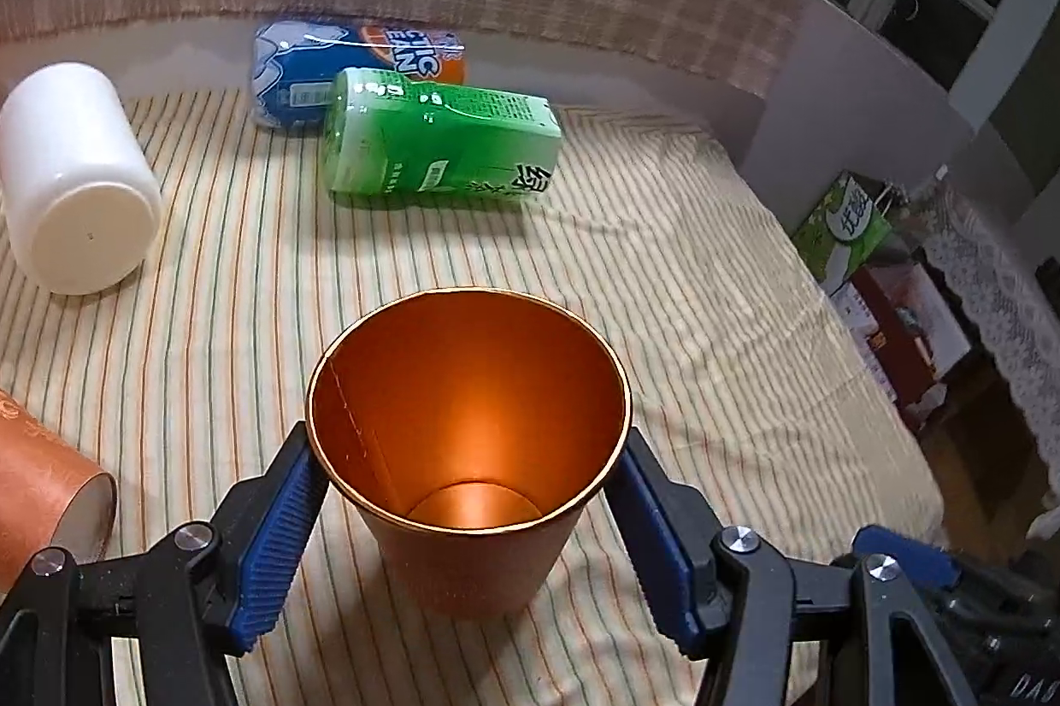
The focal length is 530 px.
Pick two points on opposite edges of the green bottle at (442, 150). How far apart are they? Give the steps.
Physical span ~ 5.9 cm
Edges: (440, 197), (446, 85)
Span in pixels = sqrt((446 - 440)**2 + (197 - 85)**2) = 112 px
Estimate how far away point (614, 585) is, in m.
0.178
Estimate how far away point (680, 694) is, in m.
0.151
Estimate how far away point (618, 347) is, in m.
0.257
